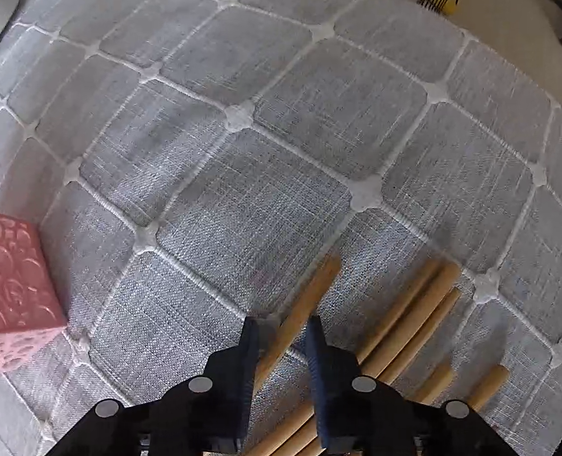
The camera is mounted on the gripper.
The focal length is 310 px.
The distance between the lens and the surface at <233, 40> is 15.1 centimetres.
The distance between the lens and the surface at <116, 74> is 15.5 centimetres.
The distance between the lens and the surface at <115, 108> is 15.0 centimetres.
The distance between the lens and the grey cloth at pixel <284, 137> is 13.8 centimetres.
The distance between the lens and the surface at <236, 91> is 14.5 centimetres.
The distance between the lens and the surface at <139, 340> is 12.6 centimetres.
